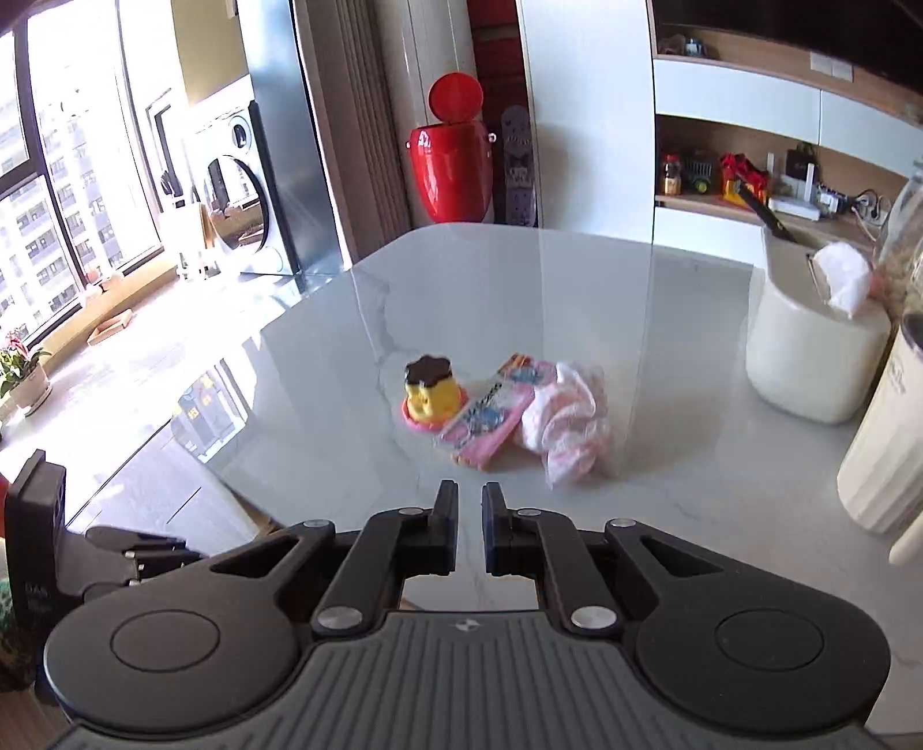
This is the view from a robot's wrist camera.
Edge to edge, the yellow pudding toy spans 4.2 cm.
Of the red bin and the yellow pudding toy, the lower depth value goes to the yellow pudding toy.
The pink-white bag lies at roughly 25.6 cm from the camera.
